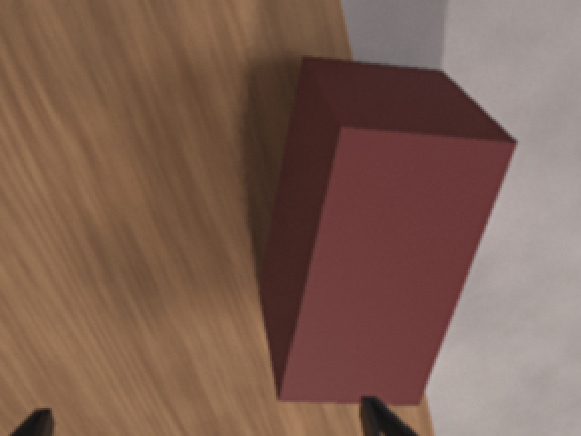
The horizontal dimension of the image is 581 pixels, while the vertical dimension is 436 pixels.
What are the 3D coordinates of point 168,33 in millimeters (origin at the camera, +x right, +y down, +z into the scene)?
(-41, -61, 219)

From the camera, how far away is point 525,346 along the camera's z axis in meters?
0.318

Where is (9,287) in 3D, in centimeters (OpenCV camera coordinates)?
(-11.3, 2.8, 26.0)

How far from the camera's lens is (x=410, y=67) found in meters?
0.237

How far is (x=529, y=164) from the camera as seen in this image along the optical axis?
10.53 inches

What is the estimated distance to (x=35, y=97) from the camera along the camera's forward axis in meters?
0.223

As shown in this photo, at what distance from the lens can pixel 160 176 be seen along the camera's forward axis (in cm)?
24.5

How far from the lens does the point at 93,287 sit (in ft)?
0.872

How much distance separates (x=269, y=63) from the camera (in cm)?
23.0

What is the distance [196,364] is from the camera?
29.5 cm
